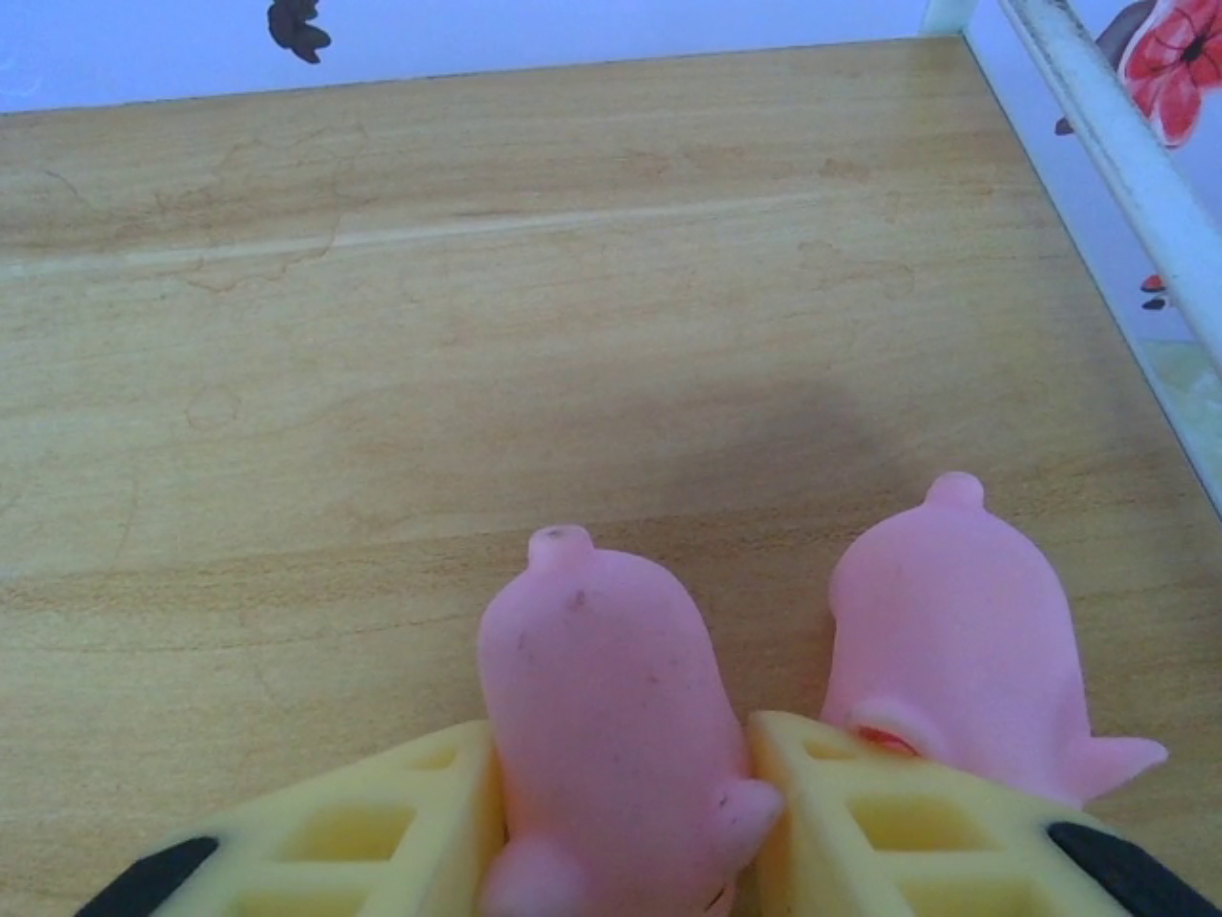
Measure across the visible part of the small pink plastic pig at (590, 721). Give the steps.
Physical size ≈ 2.7 cm
Opposite edges: (490, 723), (735, 719)
Size in pixels = √((735 − 490)² + (723 − 719)²) = 245 px
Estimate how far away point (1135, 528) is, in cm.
11.8
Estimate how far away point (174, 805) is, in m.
0.102
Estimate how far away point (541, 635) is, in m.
0.077
